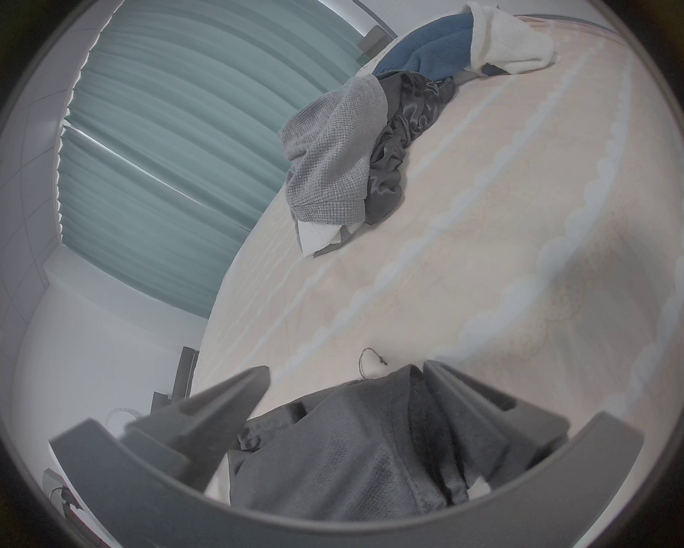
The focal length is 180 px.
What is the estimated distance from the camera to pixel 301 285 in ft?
0.81

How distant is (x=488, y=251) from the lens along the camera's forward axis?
92 millimetres

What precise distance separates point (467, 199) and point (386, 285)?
0.295 feet

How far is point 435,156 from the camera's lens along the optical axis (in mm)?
159

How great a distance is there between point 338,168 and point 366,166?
2.6cm

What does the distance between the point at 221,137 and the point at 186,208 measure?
66.6 centimetres

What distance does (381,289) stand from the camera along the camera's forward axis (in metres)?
0.14

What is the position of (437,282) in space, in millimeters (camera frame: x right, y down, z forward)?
(62, 5, 111)

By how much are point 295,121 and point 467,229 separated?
0.24 metres

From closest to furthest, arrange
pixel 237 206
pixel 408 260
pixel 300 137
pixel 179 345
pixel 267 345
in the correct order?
pixel 408 260
pixel 300 137
pixel 267 345
pixel 237 206
pixel 179 345

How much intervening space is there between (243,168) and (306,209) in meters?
1.41

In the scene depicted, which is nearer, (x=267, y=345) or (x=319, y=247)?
(x=319, y=247)

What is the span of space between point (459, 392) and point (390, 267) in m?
0.10

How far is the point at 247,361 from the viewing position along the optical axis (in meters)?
0.29

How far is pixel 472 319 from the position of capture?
0.281 ft

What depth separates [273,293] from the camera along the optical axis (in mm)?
319

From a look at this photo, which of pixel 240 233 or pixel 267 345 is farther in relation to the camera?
pixel 240 233

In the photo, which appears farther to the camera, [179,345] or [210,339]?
[179,345]

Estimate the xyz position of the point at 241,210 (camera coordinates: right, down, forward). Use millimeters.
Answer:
(-831, -530, 1376)

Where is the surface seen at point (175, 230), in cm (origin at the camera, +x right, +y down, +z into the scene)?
(-152.2, -40.3, 131.3)

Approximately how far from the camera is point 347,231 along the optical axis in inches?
7.58

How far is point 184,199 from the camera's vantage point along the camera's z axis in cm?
117.6

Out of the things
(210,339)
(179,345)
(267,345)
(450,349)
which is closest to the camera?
(450,349)
